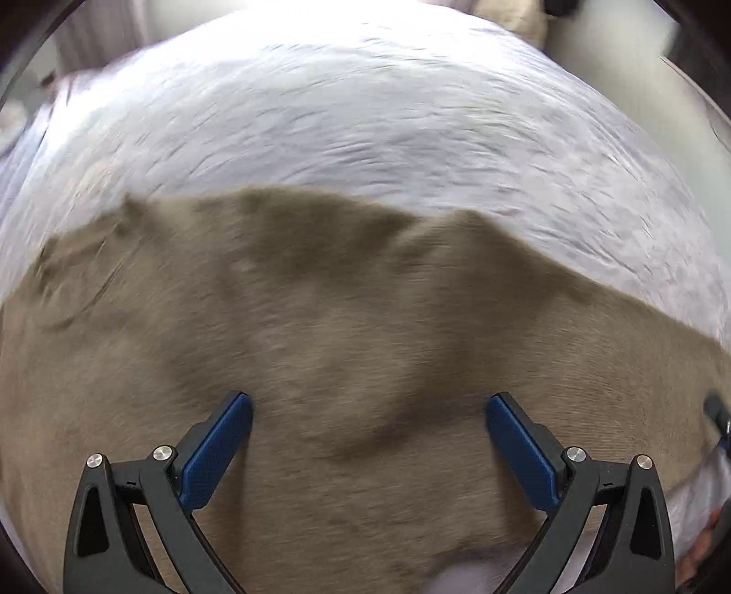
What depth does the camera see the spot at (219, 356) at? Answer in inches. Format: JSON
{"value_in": 4}
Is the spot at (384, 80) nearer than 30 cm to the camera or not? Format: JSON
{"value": true}
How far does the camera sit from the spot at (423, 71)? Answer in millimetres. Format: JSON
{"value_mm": 190}
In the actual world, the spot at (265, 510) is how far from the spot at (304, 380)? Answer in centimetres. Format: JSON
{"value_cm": 5}
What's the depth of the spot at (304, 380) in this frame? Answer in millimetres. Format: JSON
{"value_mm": 98}
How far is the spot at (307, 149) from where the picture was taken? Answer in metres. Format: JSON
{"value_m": 0.14}
